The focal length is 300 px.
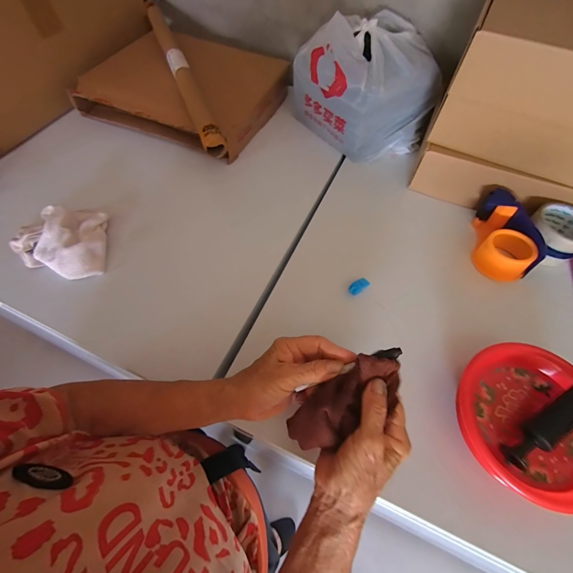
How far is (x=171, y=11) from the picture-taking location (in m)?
0.79

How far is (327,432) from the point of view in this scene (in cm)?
27.4

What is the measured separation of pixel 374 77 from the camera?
50.5 cm

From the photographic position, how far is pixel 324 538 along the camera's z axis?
9.48 inches

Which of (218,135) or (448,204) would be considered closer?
(218,135)

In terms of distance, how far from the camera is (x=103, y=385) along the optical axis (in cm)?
32.1

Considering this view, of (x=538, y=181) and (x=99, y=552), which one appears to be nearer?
(x=99, y=552)

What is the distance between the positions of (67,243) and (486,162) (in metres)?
0.68

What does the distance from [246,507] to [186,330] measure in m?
0.34

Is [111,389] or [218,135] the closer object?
[111,389]

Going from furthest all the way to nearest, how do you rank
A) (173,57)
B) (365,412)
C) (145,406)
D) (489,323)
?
(173,57), (489,323), (145,406), (365,412)

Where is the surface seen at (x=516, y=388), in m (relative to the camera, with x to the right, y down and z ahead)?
(0.277, 0.123, 0.359)

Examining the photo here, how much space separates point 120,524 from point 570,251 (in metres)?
0.65

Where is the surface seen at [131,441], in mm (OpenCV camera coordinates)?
(-152, 152, 291)

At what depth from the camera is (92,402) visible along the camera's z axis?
30.7 cm

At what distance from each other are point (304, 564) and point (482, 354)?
290mm

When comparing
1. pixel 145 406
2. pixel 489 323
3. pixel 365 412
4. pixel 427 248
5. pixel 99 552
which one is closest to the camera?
pixel 99 552

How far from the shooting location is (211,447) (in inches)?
16.96

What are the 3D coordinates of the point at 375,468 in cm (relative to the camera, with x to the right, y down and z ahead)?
(7.3, 14.8, 24.3)

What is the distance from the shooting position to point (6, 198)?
0.55 metres

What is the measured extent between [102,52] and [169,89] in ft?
0.68

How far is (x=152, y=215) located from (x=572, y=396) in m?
0.64

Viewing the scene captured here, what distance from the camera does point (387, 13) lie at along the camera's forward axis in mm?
575
